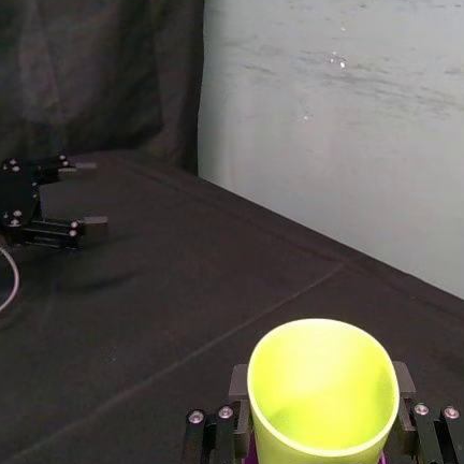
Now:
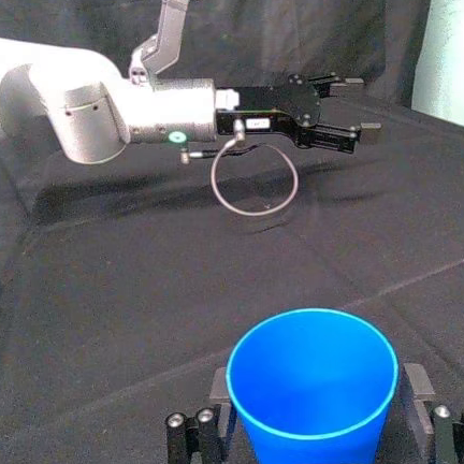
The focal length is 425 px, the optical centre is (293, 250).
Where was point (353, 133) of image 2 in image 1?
[73, 231]
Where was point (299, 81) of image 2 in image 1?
[15, 167]
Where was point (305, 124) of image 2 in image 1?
[14, 222]
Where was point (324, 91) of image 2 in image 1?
[52, 177]
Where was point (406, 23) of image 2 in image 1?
[180, 84]
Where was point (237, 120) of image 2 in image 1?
out of view
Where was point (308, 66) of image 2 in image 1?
[75, 121]
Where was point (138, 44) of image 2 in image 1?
out of view
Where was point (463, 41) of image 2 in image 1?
[239, 102]
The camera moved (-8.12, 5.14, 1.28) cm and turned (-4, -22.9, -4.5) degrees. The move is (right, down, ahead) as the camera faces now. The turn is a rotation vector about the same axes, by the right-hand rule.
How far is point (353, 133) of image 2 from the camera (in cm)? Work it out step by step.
Same point in image 1: (73, 231)
Lens distortion: small
With the camera's turn undone = (73, 231) rotated by (4, 22.9, 4.5) degrees = (262, 195)
Shift in x = 262 − 353 = -91 px
Pixels from centre = 262 − 293 = -31 px
Depth = (focal length × move right − pixels from centre × move ahead) / shift = (425 × (-8.12) − (-31) × 1.28) / (-91) = (-3451 − (-39.68)) / (-91) = -3411.32 / (-91) = 37.5 cm
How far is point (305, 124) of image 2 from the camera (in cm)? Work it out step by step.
Same point in image 1: (14, 222)
Lens distortion: small
With the camera's turn undone = (14, 222) rotated by (4, 22.9, 4.5) degrees = (217, 186)
Shift in x = 217 − 305 = -88 px
Pixels from centre = 217 − 293 = -76 px
Depth = (focal length × move right − pixels from centre × move ahead) / shift = (425 × (-8.12) − (-76) × 1.28) / (-88) = (-3451 − (-97.28)) / (-88) = -3353.72 / (-88) = 38.1 cm
